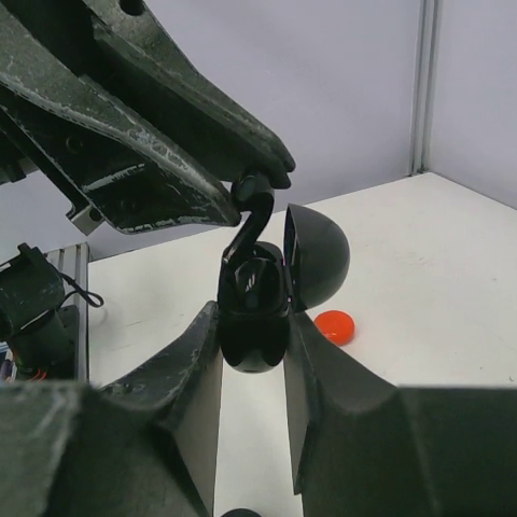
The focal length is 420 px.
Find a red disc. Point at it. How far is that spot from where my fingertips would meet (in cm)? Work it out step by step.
Where the fingertips would meet: pixel (255, 311), depth ≈ 14.9 cm
Red disc: pixel (335, 323), depth ≈ 49.0 cm
Forward = object depth - fingertip depth = 49.0 - 14.9 = 34.1 cm
Right of the fingertips ≈ 9.1 cm
Down from the fingertips ≈ 5.5 cm
Straight-line distance = √(forward² + right² + down²) = √(34.1² + 9.1² + 5.5²) = 35.7 cm
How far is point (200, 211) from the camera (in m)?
0.129
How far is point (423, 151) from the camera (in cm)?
91.5
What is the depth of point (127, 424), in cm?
4.4
